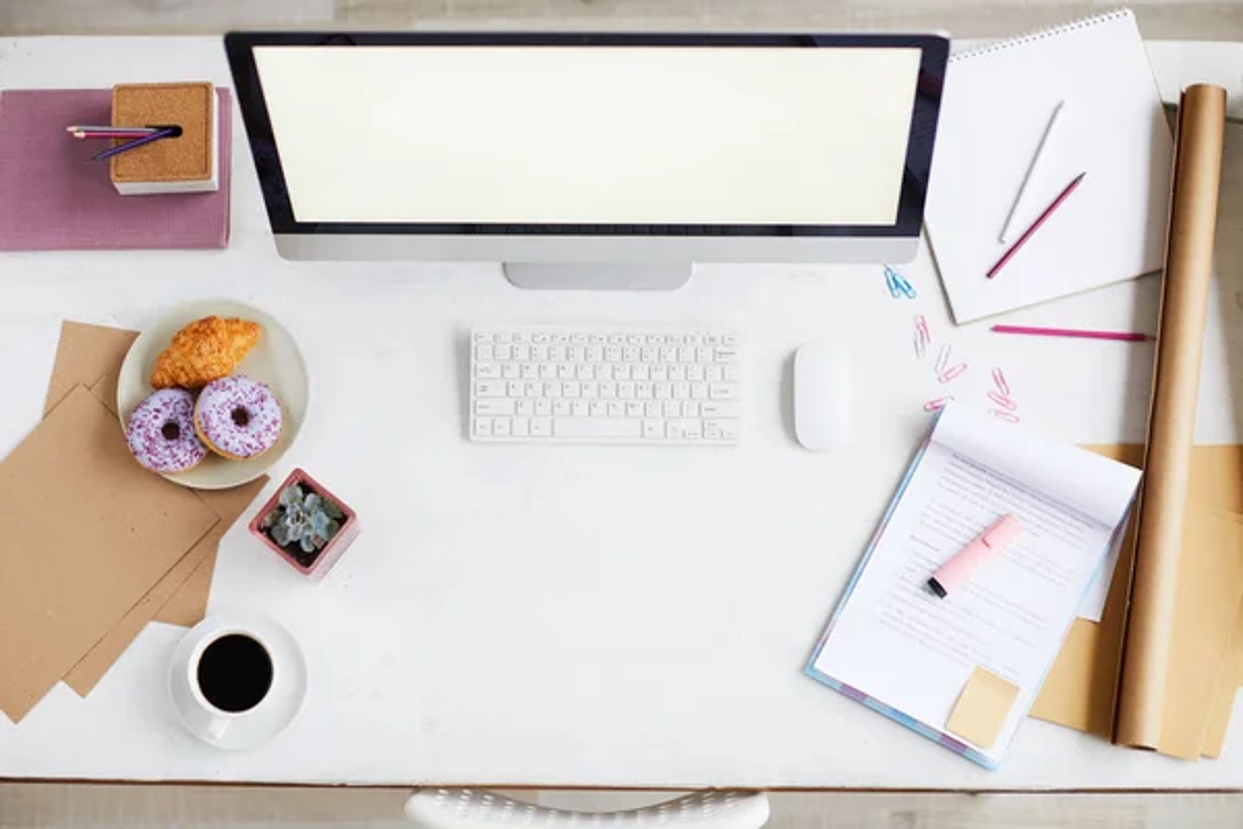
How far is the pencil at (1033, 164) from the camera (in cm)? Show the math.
Opposite edges: (1064, 99), (1000, 245)
True size across the line of sight ~ 16.2 cm
Apparent size = sqrt((1064 - 1000)**2 + (245 - 99)**2) = 159 px
Focal length ~ 1110 px
Distance = focal length * true size / apparent size = 1110 * 16.2 / 159 = 113.1 cm
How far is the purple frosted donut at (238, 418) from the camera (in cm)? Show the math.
Opposite edges: (192, 416), (283, 416)
True size across the line of sight ~ 8.2 cm
Apparent size = 283 - 192 = 91 px
Distance = focal length * true size / apparent size = 1110 * 8.2 / 91 = 100.0 cm
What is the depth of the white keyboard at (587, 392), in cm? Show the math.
Opposite edges: (468, 384), (741, 387)
True size across the line of sight ~ 26.6 cm
Apparent size = sqrt((741 - 468)**2 + (387 - 384)**2) = 273 px
Distance = focal length * true size / apparent size = 1110 * 26.6 / 273 = 108.2 cm
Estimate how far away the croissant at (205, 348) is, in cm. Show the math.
Opposite edges: (149, 379), (261, 329)
True size across the line of sight ~ 11.4 cm
Apparent size = sqrt((261 - 149)**2 + (379 - 329)**2) = 123 px
Distance = focal length * true size / apparent size = 1110 * 11.4 / 123 = 102.9 cm
